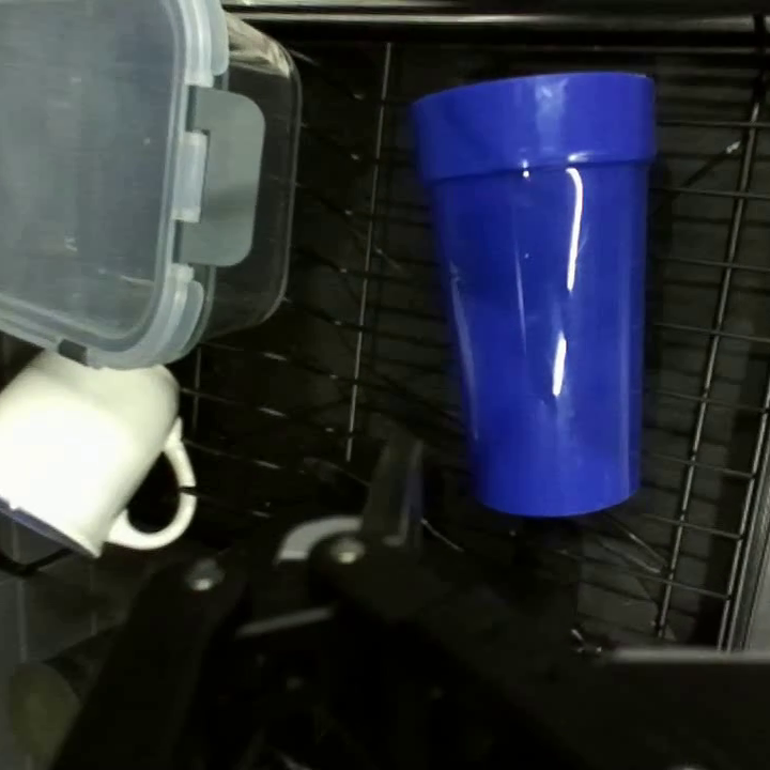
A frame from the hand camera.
To widen the gap between the blue cup and the grey-clipped lid by moving only the blue cup, should it be shoved right or left in the image?
Answer: Right
Does the grey-clipped lid appear somewhere other than right of the photo's centre?
Answer: Yes
Measuring distance in pixels from the image's bottom edge, which of the tilted white mug or the grey-clipped lid is closer?
Answer: The tilted white mug
To bring the tilted white mug into the middle of the view after focusing on the blue cup, should I tell the operator to pan left or right?
Answer: Left
Would panning the wrist camera slightly right bring the tilted white mug nearer the image centre?
Answer: No
